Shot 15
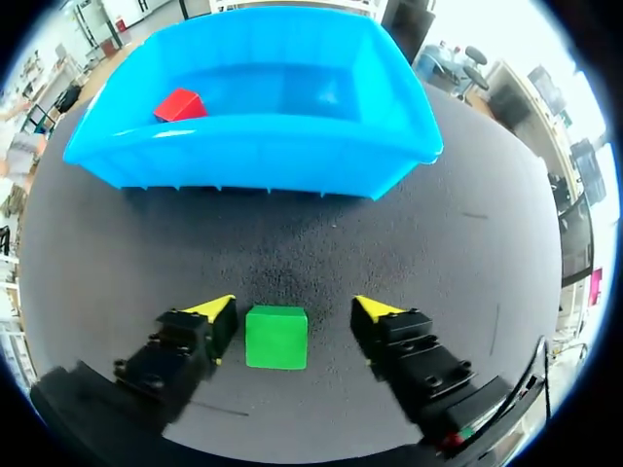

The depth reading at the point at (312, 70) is 16.6 cm.
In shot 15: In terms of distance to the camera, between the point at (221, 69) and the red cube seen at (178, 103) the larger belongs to the point at (221, 69).
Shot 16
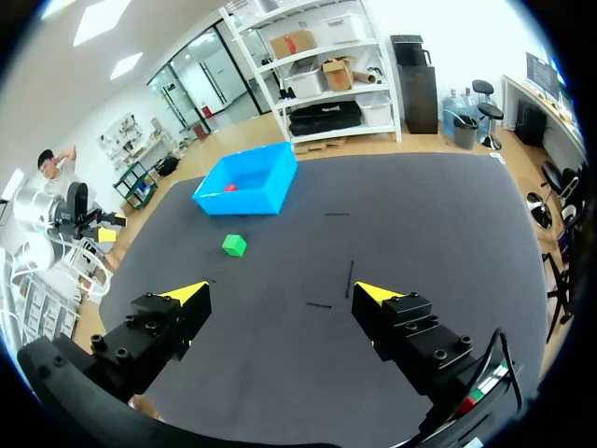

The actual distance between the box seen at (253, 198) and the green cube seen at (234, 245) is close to 9.6 cm.
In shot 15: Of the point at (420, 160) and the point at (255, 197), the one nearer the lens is the point at (420, 160).
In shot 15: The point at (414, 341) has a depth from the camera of 6.4 cm.
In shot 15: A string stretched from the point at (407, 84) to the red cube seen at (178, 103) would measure 15.4 cm.
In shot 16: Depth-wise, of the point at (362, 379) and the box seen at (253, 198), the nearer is the point at (362, 379).
